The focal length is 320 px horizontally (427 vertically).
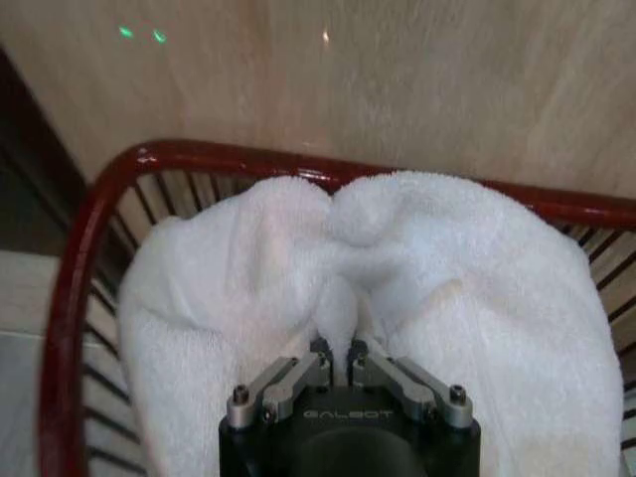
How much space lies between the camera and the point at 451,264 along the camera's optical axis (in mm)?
183

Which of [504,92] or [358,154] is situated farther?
[358,154]

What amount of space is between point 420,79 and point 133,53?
0.167 meters

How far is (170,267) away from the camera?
20.7 centimetres

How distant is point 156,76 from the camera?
7.71 inches

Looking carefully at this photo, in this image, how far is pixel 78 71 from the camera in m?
0.199

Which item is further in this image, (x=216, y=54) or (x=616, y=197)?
(x=616, y=197)

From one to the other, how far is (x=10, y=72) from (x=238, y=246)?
166 mm

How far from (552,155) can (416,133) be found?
3.48 inches

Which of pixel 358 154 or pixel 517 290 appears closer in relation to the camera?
pixel 517 290

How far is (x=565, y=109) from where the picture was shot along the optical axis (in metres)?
0.185

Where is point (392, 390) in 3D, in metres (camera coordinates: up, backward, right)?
(-0.048, -0.139, 0.030)

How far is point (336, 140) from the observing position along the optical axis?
0.707 ft

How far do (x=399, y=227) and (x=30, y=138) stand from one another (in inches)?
10.33

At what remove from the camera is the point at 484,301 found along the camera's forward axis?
0.172m

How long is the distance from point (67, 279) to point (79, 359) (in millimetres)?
40

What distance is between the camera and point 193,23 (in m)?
0.173

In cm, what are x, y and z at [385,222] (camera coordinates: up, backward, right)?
(1.0, -19.3, 3.8)

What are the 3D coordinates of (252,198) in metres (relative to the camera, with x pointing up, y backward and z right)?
(0.021, -0.204, -0.043)

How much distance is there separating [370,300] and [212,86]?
0.450ft

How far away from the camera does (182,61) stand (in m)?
0.188
